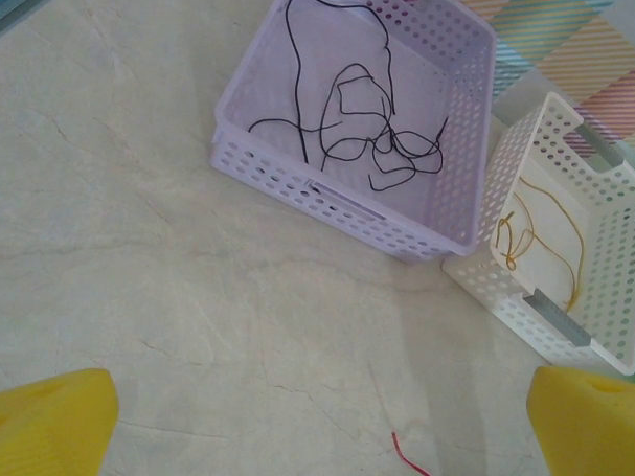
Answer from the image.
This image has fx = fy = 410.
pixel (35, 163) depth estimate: 12.5 inches.
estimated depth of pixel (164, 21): 16.1 inches.
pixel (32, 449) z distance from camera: 2.7 inches.
